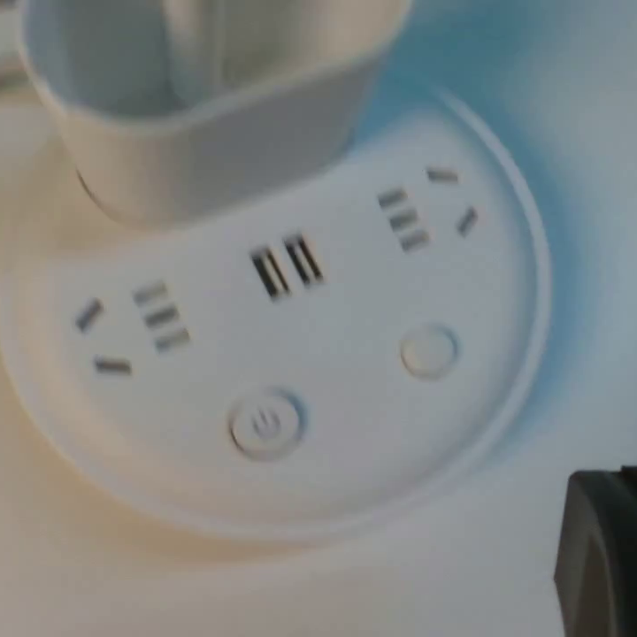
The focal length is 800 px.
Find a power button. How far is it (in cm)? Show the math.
Pixel: (265, 425)
Opposite edges: (231, 437), (302, 416)
Size in pixels = √((302 - 231)² + (437 - 416)²) = 74 px
True size ≈ 1.6 cm
Depth = focal length × true size / size in pixels = 800 × 1.6 / 74 = 17.3 cm
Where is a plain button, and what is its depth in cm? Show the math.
Pixel: (427, 351)
Opposite edges: (400, 353), (456, 353)
Size in pixels = 456 - 400 = 56 px
True size ≈ 1.3 cm
Depth = focal length × true size / size in pixels = 800 × 1.3 / 56 = 18.6 cm
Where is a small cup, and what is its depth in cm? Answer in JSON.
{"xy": [192, 116], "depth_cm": 13.4}
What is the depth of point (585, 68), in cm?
23.7
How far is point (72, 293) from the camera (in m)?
0.178
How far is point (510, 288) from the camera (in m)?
0.192
